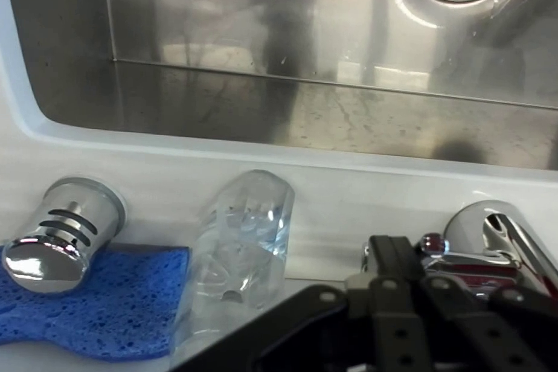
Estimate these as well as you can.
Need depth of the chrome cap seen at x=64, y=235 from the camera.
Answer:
About 221 millimetres.
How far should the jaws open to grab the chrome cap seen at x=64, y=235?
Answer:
About 40 millimetres.
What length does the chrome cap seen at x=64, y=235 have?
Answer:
About 69 millimetres.
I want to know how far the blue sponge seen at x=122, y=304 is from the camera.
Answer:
About 239 millimetres.
